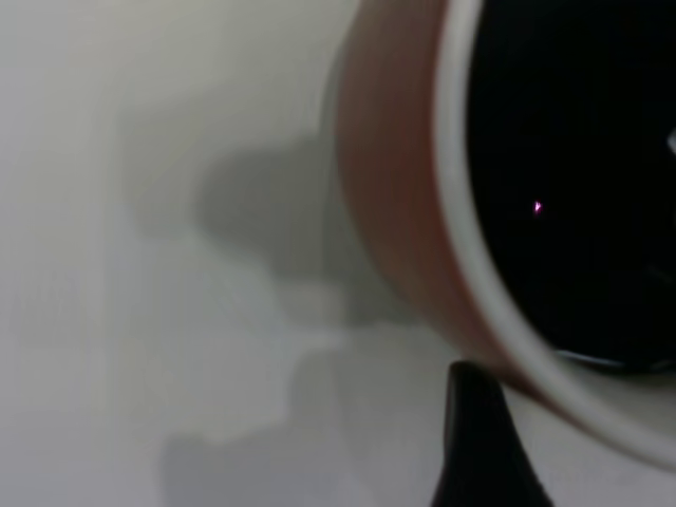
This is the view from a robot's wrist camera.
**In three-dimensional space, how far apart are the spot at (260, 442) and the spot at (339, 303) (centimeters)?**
4.4 centimeters.

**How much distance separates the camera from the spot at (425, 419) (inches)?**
6.9 inches.

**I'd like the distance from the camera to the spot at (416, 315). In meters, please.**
0.167 meters.

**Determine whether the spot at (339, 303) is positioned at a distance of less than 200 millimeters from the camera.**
Yep.

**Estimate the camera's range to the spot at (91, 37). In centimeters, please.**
15.9 centimeters.

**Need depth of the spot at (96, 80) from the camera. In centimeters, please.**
16.1 centimeters.

